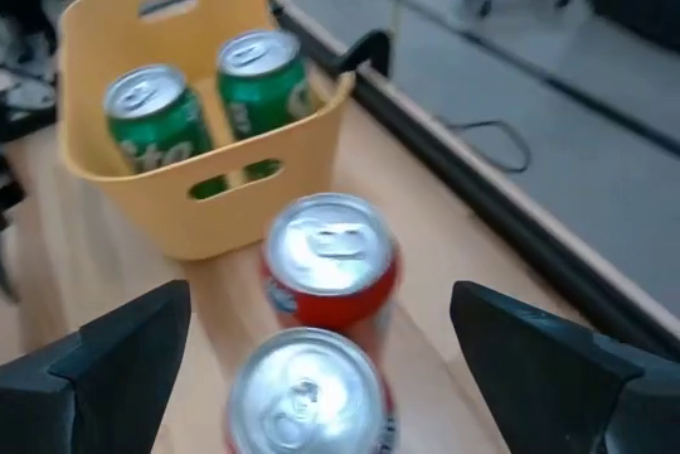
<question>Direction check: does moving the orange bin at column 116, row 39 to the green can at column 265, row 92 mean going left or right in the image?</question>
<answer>right</answer>
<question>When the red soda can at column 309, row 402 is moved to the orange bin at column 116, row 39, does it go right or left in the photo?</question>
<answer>left</answer>
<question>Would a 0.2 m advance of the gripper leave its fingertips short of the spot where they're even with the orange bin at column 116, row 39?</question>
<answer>yes</answer>
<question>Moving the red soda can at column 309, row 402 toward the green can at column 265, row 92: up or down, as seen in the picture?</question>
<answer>up</answer>
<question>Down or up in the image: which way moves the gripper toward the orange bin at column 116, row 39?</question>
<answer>up</answer>
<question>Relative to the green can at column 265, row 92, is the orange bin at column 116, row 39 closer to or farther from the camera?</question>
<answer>farther</answer>
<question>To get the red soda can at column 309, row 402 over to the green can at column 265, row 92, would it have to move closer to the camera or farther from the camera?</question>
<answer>farther</answer>
